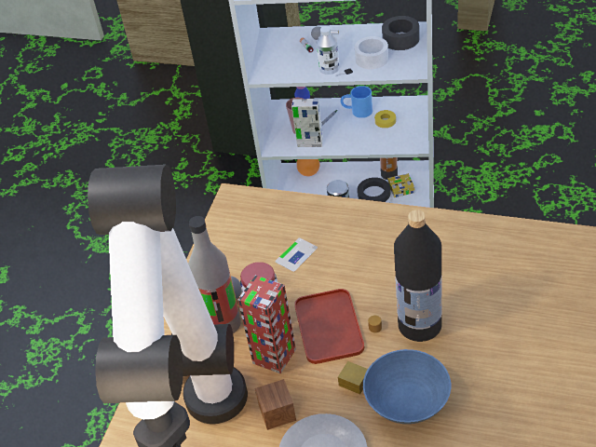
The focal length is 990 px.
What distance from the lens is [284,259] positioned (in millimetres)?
2152

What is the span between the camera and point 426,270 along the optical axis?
71.29 inches

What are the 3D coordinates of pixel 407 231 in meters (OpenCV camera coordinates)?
(0.198, 0.014, 1.789)

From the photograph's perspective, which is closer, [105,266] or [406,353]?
[406,353]

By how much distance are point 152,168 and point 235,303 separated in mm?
680

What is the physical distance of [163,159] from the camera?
3.72m

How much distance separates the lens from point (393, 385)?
1.89 meters

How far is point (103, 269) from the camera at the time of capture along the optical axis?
3352 millimetres

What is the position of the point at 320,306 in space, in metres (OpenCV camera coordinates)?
(0.047, 0.172, 2.045)

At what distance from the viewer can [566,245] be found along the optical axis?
2.10 m

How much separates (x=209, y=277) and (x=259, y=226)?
36.6 cm

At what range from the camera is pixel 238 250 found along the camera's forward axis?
2186 mm

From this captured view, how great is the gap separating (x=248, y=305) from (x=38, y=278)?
172.3 cm

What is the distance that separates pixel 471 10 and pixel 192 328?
2723mm

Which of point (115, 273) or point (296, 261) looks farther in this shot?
point (296, 261)

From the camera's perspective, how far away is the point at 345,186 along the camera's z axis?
333.1 centimetres

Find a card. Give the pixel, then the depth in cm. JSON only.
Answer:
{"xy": [296, 254], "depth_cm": 215.8}

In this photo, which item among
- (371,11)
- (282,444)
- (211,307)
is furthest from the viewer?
(371,11)
